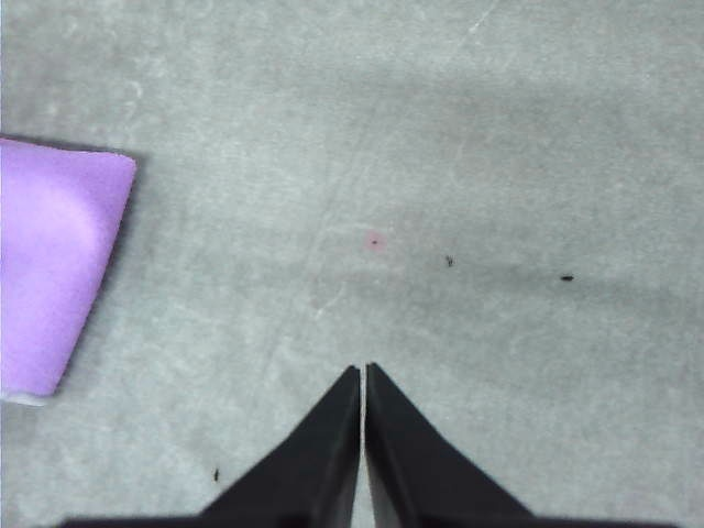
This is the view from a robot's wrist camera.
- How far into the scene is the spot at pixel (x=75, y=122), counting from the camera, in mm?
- Somewhere near 279 millimetres.
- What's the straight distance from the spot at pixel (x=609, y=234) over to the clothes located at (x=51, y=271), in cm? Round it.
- roughly 27 centimetres
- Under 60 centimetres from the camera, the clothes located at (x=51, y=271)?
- Yes
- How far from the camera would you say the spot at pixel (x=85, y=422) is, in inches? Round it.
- It's about 10 inches away.
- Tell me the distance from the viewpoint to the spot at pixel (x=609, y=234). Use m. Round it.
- Approximately 0.23 metres.
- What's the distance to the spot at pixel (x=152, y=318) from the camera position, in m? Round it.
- 0.25 metres, roughly.
